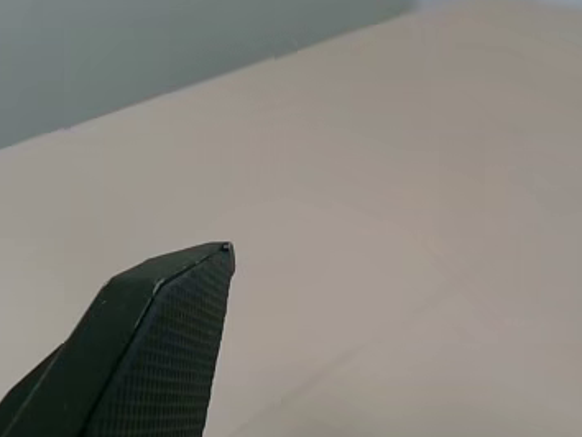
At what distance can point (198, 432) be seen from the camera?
8.7 centimetres

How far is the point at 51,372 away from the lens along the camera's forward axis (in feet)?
0.221

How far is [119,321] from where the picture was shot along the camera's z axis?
7.2 centimetres

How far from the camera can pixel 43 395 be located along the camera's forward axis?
65 mm

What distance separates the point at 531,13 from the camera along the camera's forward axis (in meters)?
0.825
